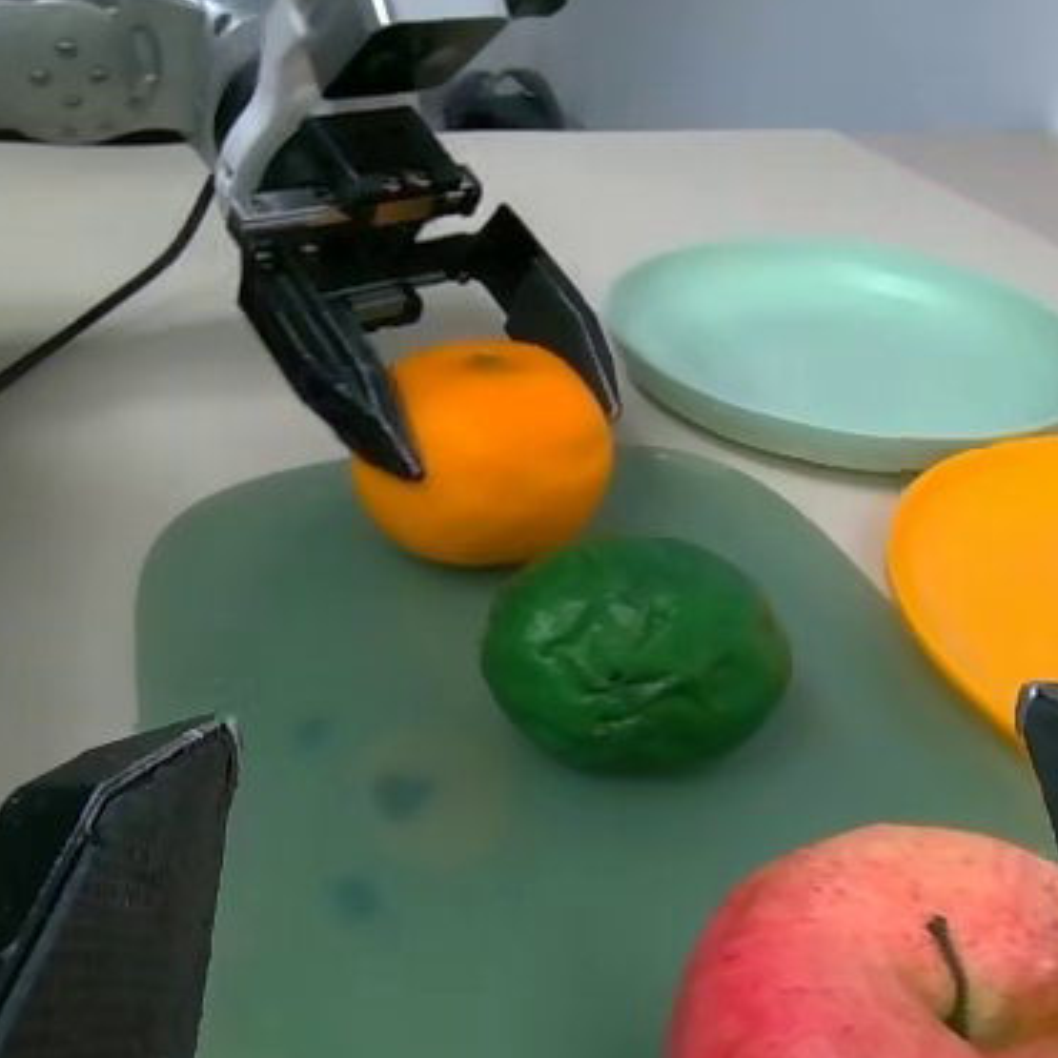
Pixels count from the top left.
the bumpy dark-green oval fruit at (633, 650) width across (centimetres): 7.3
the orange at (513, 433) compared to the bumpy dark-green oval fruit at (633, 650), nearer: bumpy dark-green oval fruit
